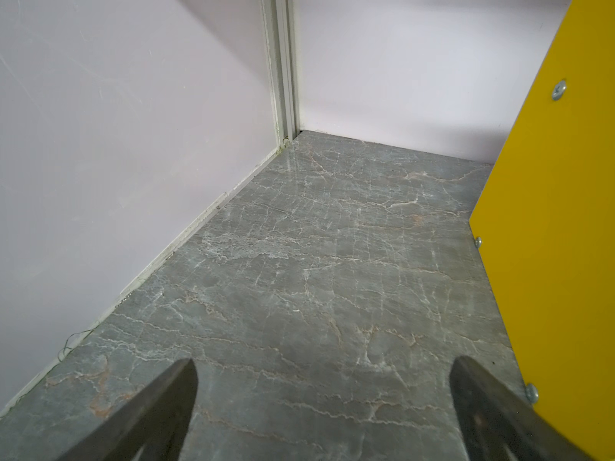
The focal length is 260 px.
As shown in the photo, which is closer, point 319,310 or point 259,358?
point 259,358

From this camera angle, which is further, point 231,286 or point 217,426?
point 231,286

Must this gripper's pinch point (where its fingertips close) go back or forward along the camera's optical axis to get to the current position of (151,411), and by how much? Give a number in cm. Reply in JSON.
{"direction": "back", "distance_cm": 2.1}

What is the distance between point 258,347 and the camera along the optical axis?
20.1 centimetres

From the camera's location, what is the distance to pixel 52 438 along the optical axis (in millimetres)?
170

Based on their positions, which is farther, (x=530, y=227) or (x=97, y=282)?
(x=97, y=282)

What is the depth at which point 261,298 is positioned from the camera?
0.231 meters

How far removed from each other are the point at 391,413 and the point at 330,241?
14.9cm

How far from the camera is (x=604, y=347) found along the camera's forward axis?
0.396 feet

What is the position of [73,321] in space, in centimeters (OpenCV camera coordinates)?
(-20.0, 7.3, 23.1)

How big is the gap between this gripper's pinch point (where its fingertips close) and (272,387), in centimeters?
10.4

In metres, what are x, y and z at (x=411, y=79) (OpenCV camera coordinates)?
(0.155, -0.210, 0.376)

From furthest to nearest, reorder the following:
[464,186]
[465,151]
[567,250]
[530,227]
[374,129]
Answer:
1. [374,129]
2. [465,151]
3. [464,186]
4. [530,227]
5. [567,250]

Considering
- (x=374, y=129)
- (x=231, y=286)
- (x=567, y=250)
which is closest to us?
(x=567, y=250)

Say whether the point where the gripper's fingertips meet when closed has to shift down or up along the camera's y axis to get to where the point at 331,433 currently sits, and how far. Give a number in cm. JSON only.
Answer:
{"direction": "down", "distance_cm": 6.7}

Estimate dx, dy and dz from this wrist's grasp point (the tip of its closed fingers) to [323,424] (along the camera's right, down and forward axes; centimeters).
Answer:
(0.7, 6.5, 7.0)

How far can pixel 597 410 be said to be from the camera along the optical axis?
12.1cm

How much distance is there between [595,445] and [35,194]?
368mm

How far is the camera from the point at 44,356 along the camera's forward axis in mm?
215

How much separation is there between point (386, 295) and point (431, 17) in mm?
340

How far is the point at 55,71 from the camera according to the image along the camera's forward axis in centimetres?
19.4

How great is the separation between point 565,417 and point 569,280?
0.233ft

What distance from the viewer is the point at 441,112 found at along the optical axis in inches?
15.15

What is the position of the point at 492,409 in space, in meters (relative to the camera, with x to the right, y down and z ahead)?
(0.051, 0.046, 0.070)

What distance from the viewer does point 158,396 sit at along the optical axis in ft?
0.253

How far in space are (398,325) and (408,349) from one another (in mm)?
19

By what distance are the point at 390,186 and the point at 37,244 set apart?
1.136 ft
